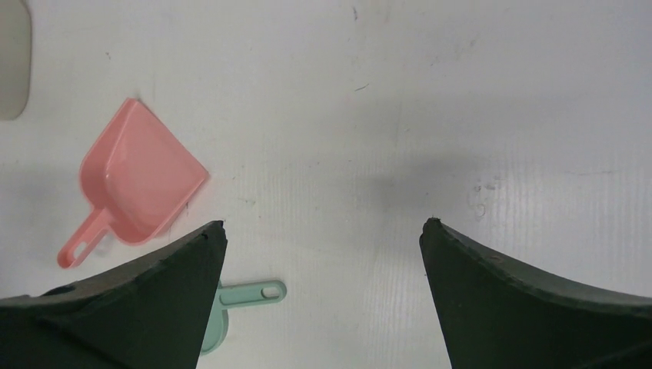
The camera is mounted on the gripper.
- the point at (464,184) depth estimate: 27.4 centimetres
